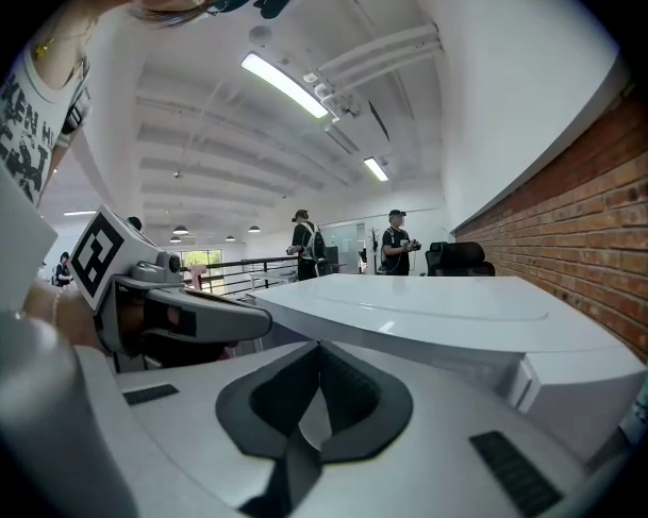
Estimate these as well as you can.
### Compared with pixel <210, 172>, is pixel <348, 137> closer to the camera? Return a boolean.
True

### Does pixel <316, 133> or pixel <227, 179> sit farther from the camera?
Pixel <227, 179>

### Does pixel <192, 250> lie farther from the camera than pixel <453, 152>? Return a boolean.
True

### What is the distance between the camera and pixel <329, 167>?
About 3.93 m

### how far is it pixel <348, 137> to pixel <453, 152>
About 1.59 m

